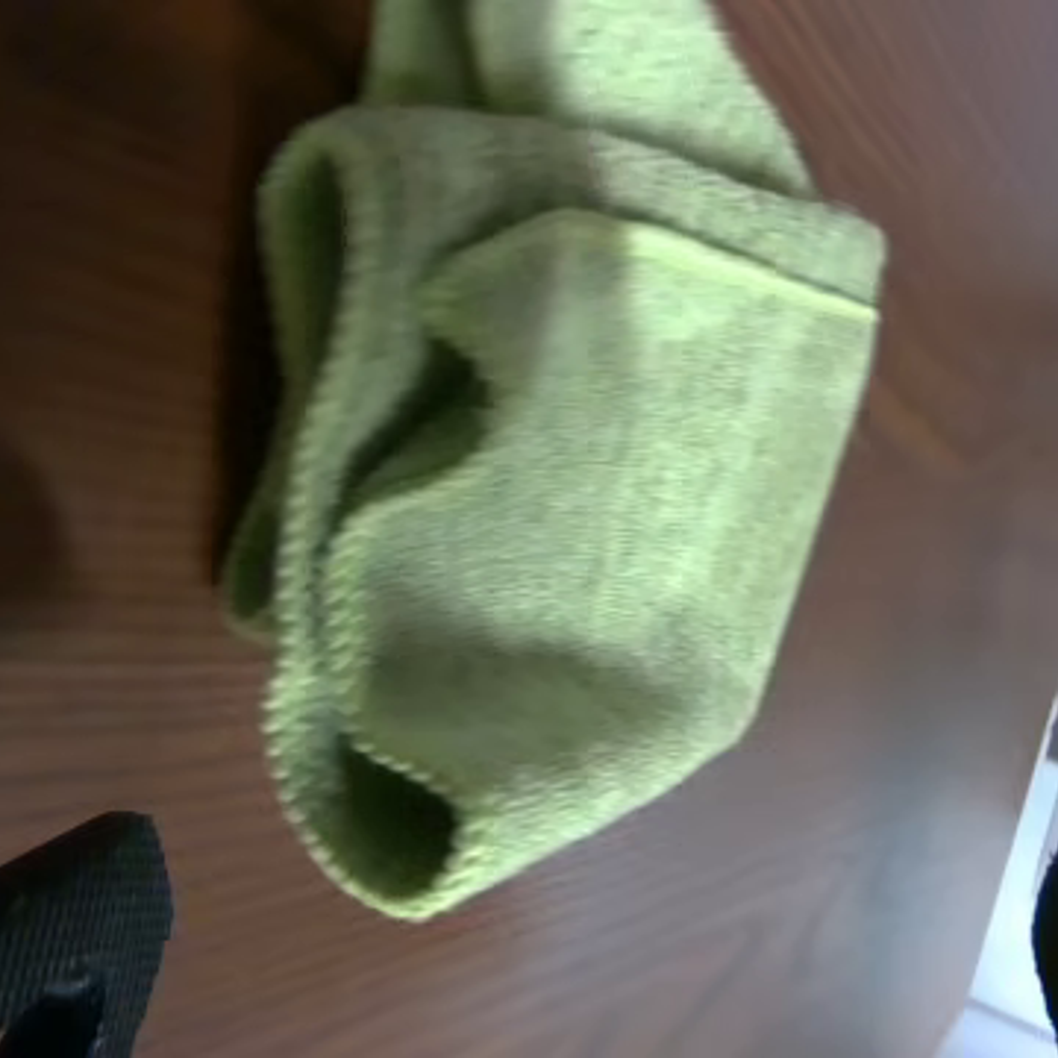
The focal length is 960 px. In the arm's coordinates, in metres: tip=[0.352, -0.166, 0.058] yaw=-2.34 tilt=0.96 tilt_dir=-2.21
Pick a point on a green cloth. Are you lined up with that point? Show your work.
Green cloth: pixel (571, 277)
Where the gripper would land, going straight down: (351, 754)
Gap right in the picture ≈ 0.045 m
Gap up in the picture ≈ 0.052 m
Picture right, in the arm's axes = (cos(yaw), sin(yaw)) = (cos(-2.34), sin(-2.34)) = (-0.696, -0.718)
Picture up, in the arm's axes = (-sin(yaw), cos(yaw)) = (0.718, -0.696)
Move = gap right * picture right + gap up * picture up = 0.045 * (-0.696, -0.718) + 0.052 * (0.718, -0.696) = (0.006, -0.069) m
Goal = tip + move = (0.352, -0.166) + (0.006, -0.069) = (0.358, -0.235) m
Length of the move = sqrt(0.006^2 + (-0.069)^2) = 0.069 m
Lined up (within 0.02 m)? 0.069 >= 0.02, so no
